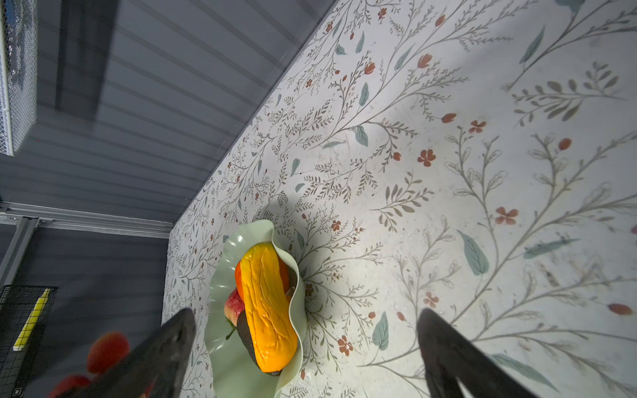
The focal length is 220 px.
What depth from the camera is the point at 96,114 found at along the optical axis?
49.2 centimetres

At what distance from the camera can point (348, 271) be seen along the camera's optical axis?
0.262 meters

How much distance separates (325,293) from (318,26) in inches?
18.05

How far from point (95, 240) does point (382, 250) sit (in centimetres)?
96.6

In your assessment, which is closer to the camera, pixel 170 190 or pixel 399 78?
pixel 399 78

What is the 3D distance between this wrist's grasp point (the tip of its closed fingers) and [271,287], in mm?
158

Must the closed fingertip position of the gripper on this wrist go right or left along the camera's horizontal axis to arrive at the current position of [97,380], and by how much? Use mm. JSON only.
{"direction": "left", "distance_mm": 55}

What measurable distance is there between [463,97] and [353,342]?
25.6cm

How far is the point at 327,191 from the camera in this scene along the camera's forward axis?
0.312m

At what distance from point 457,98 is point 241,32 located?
40.1 centimetres

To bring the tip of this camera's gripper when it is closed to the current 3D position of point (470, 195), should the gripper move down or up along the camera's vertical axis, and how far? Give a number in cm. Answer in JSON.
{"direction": "up", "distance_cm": 4.9}

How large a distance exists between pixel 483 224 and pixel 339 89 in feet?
0.823

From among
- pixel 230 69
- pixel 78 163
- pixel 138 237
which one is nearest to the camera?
pixel 230 69

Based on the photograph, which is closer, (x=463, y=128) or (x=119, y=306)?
(x=463, y=128)

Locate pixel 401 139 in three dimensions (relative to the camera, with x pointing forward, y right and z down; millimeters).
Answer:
(247, 105, -56)

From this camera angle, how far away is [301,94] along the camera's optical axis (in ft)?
1.330

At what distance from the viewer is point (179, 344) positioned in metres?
0.081

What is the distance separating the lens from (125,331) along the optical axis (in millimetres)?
706

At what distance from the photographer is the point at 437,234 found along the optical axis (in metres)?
0.202

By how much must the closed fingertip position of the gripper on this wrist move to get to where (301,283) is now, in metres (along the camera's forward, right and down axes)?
(0.150, -0.006, 0.042)

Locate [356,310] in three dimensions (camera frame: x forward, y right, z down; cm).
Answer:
(24.5, 5.4, 12.0)

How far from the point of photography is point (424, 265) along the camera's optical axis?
0.205m

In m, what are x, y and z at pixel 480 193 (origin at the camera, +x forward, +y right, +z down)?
(0.185, 0.144, 0.000)

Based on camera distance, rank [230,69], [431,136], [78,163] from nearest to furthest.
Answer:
[431,136] → [230,69] → [78,163]

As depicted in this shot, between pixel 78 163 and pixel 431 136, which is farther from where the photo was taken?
pixel 78 163

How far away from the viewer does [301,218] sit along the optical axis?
0.341m

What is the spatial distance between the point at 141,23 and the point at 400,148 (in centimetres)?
47.0
